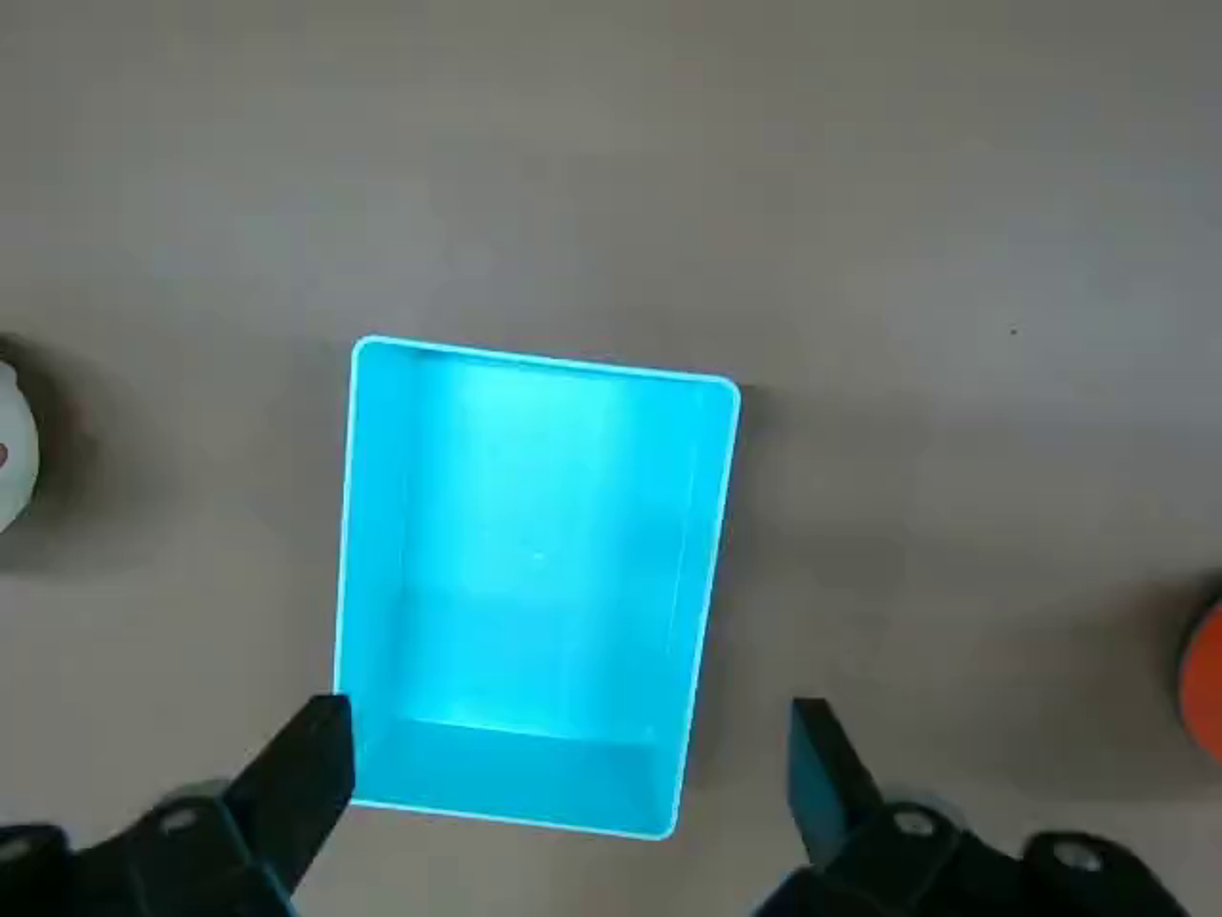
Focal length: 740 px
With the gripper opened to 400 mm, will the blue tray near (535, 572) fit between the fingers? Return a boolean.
True

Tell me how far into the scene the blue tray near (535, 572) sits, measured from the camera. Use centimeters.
57.9 cm.

